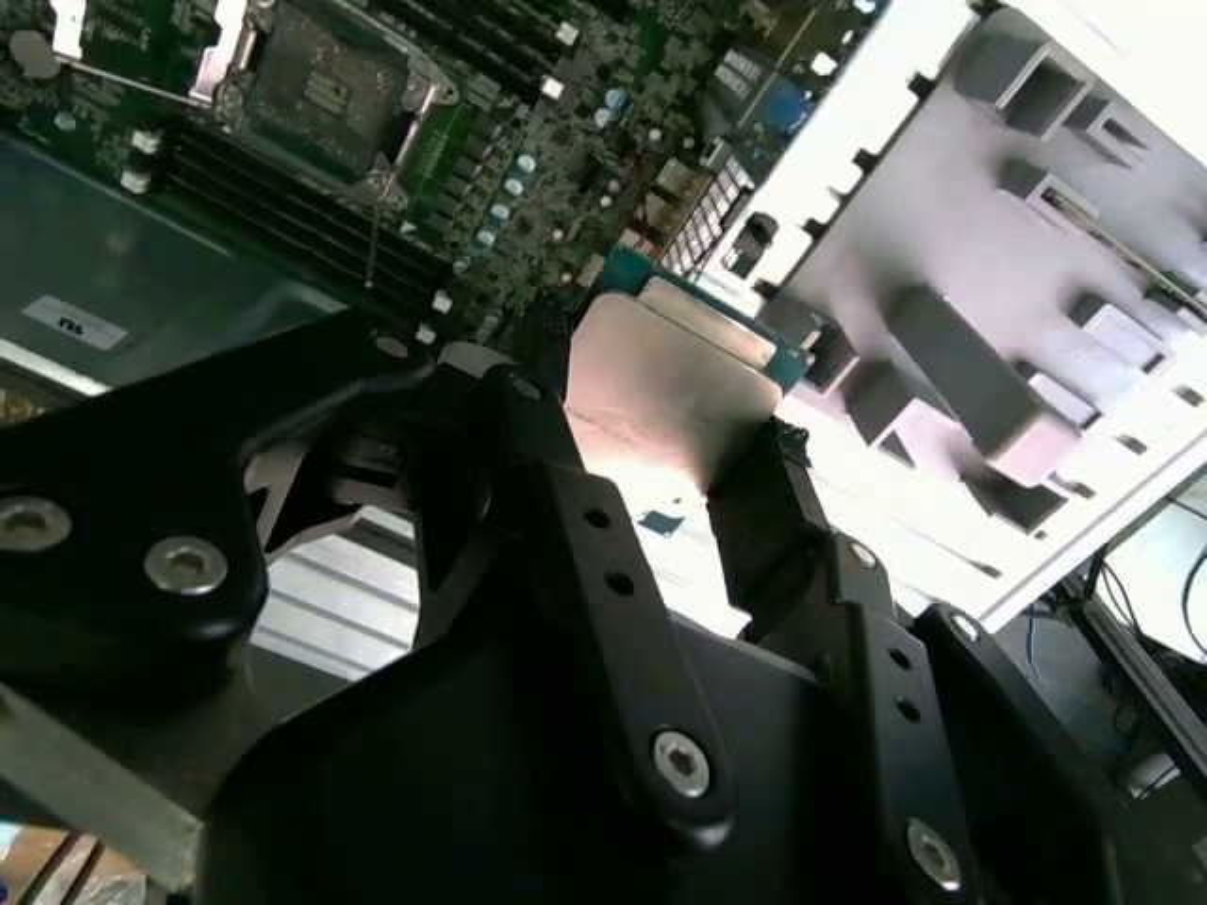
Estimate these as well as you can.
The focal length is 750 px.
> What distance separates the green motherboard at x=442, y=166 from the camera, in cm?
35.0 centimetres
